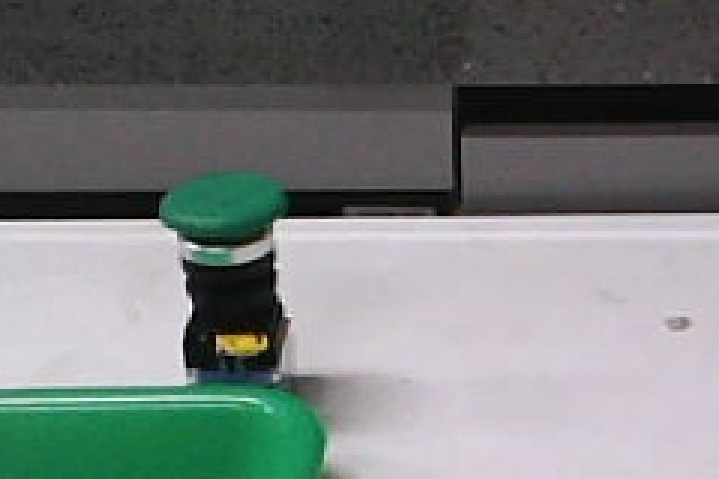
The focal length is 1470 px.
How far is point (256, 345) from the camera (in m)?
0.450
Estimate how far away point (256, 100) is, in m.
0.594
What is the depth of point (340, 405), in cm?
48.2
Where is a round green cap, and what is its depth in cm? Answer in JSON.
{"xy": [232, 205], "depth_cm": 44.0}
